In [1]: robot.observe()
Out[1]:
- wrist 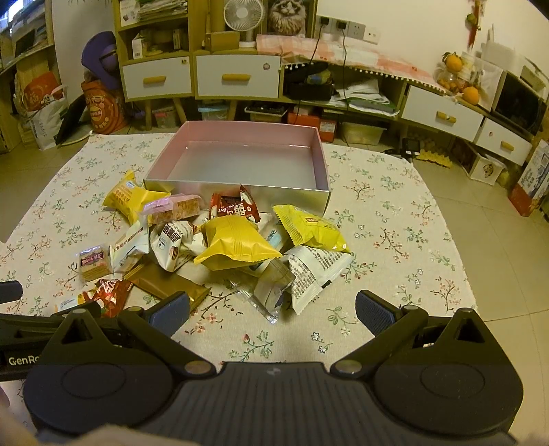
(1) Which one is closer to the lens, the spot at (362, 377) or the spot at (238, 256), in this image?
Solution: The spot at (362, 377), by the look of it.
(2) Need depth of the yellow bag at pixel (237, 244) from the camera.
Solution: Depth: 22.2 centimetres.
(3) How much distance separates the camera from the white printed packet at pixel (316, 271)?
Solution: Estimated at 23.7 centimetres.
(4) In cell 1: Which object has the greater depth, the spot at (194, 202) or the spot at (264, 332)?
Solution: The spot at (194, 202), it's more distant.
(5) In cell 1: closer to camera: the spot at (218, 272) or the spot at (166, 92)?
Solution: The spot at (218, 272) sits closer.
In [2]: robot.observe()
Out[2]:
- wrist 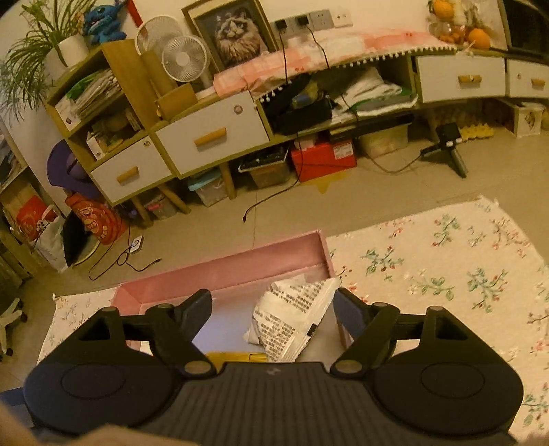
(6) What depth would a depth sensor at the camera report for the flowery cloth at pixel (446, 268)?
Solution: 20.3 centimetres.
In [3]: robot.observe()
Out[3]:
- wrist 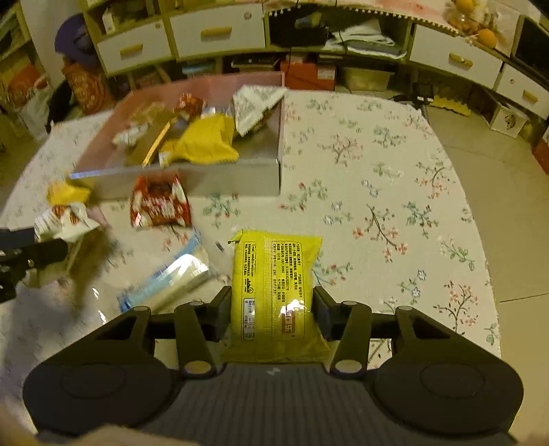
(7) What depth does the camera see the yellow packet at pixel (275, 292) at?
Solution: Roughly 13.4 centimetres.
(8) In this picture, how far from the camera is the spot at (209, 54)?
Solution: Estimated at 83.7 centimetres.
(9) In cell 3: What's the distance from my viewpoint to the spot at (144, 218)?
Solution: Roughly 23.1 centimetres.
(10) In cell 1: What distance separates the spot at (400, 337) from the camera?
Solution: About 6.6 centimetres from the camera.
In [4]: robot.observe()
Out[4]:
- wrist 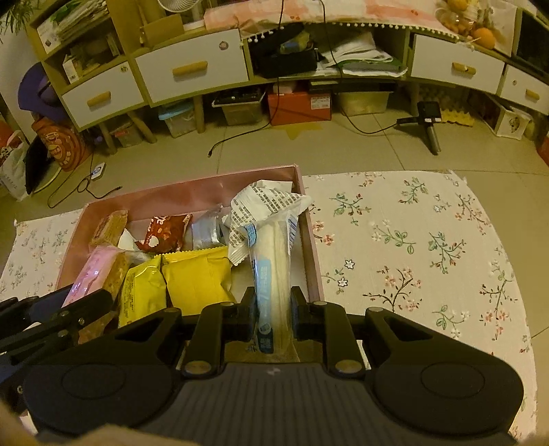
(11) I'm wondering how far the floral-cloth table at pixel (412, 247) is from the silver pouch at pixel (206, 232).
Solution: Somewhere around 19.8 centimetres.
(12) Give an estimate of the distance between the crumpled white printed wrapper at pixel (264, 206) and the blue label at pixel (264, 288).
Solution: approx 8.4 centimetres
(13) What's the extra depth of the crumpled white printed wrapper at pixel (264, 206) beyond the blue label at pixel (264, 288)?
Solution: About 6.9 centimetres.
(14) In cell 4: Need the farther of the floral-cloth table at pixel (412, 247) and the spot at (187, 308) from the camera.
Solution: The more distant is the floral-cloth table at pixel (412, 247).
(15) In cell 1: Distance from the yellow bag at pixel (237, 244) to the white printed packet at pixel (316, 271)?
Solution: I get 7.8 centimetres.
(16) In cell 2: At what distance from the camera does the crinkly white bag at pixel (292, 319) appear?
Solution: Its depth is about 17.0 centimetres.
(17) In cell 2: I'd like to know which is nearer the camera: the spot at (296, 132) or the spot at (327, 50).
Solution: I'd say the spot at (327, 50).
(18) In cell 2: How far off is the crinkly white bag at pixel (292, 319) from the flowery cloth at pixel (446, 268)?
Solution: 15.9 centimetres
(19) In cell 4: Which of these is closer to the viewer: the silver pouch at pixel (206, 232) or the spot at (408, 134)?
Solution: The silver pouch at pixel (206, 232) is closer to the camera.
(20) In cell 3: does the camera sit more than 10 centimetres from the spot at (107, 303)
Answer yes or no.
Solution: yes
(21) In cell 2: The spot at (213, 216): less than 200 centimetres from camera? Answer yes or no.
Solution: yes
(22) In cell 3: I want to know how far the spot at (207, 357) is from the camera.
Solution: Roughly 6.1 centimetres.
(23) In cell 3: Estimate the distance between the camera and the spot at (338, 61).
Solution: Somewhere near 83.4 centimetres.
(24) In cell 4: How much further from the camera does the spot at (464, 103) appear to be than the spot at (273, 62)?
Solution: The spot at (464, 103) is farther by 19.7 centimetres.
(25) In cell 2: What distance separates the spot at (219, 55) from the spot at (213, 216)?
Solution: Looks like 68.2 centimetres.
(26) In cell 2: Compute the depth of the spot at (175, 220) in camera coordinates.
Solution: That's 110.9 centimetres.
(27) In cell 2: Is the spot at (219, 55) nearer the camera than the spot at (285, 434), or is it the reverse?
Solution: the spot at (285, 434)
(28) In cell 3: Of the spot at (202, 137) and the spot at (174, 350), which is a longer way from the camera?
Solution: The spot at (202, 137) is further away.
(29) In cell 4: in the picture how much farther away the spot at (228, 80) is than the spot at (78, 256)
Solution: Depth difference is 52.3 centimetres.
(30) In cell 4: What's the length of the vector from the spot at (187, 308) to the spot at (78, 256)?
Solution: Close to 17.4 centimetres.
